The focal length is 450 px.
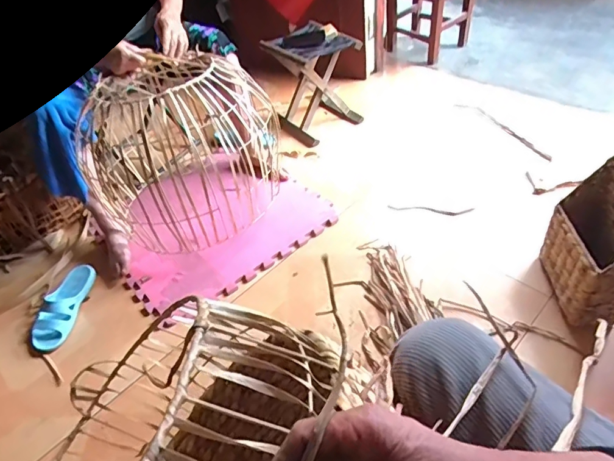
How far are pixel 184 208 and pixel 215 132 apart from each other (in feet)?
0.658

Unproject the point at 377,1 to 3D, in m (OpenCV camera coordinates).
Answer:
(0.287, -0.933, 1.835)

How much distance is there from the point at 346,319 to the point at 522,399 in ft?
2.189

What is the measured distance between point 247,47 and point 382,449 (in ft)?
6.766

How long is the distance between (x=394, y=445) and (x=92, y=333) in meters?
1.007

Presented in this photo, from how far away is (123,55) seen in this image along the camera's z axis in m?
1.133

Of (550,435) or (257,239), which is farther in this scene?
(257,239)

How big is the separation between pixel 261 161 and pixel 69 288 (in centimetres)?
62.4

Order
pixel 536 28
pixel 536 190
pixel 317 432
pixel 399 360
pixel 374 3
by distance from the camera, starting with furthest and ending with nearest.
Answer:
pixel 536 28
pixel 374 3
pixel 536 190
pixel 399 360
pixel 317 432

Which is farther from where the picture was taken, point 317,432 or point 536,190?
point 536,190

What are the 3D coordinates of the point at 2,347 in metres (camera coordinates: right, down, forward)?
(-0.762, 0.293, 1.125)

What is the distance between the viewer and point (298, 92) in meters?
1.758

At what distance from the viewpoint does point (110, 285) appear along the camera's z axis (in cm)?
124.7

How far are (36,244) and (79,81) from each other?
1.594 ft

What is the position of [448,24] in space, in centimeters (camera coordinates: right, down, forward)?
(63.1, -91.6, 200.4)

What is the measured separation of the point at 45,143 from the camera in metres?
1.141

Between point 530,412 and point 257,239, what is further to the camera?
point 257,239

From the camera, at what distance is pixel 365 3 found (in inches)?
69.99

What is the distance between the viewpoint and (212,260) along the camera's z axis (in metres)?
1.256

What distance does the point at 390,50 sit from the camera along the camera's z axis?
208.8 centimetres

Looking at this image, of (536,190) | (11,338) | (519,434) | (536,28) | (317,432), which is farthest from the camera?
(536,28)

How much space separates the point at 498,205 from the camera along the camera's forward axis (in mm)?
1401

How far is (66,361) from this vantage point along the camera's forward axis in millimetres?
1064
